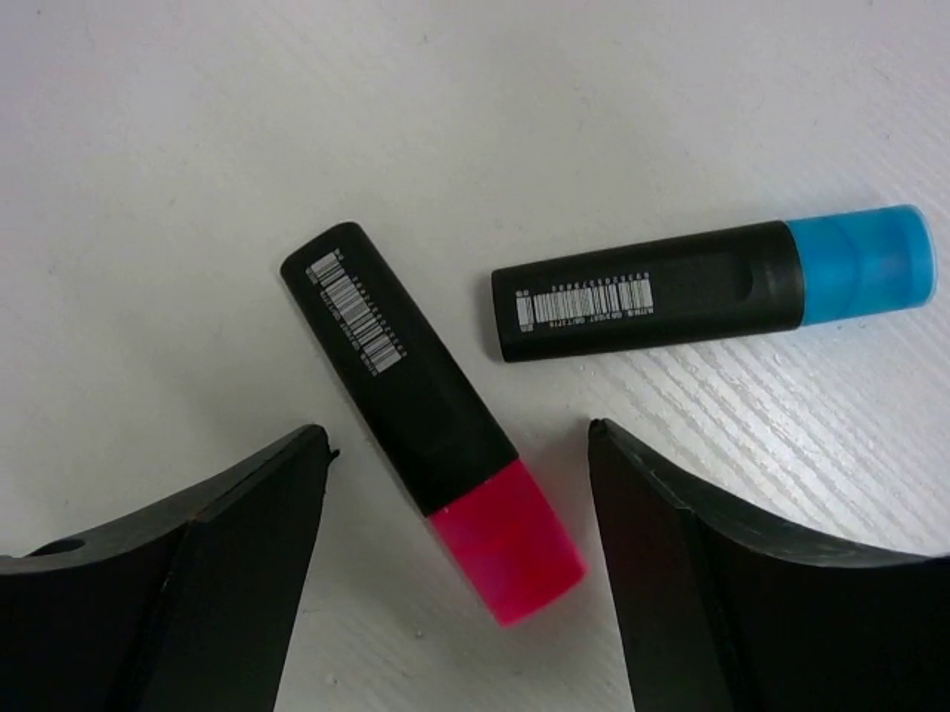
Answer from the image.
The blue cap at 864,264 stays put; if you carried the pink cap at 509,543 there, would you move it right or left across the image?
Right
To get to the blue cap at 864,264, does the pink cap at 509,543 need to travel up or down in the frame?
Up
